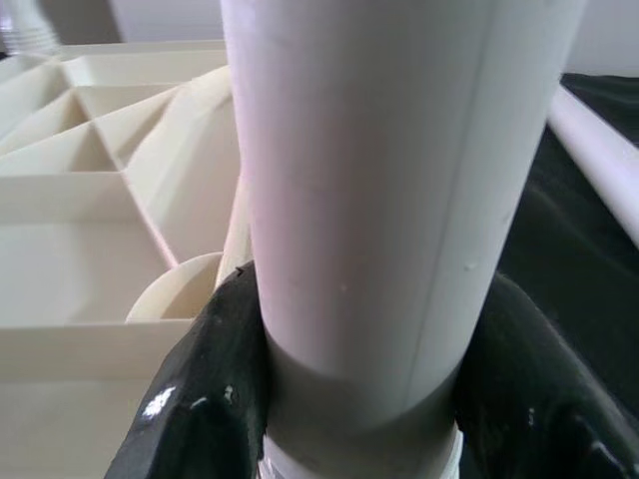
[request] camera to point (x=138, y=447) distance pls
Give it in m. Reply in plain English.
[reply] Point (x=138, y=447) sits 0.056 m from the camera.
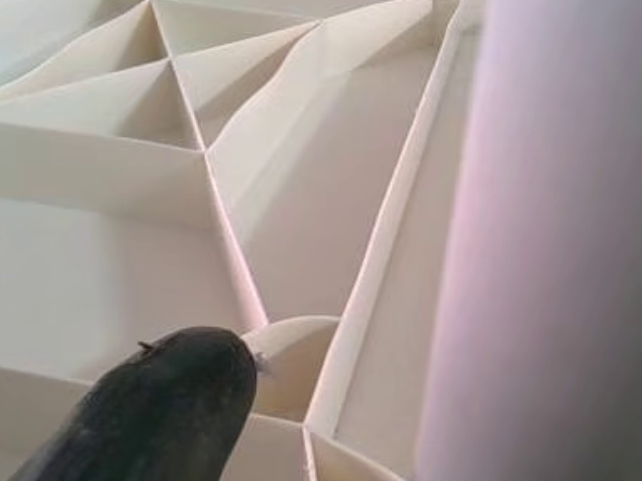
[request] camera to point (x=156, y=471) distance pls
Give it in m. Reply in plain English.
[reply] Point (x=156, y=471) sits 0.067 m from the camera.
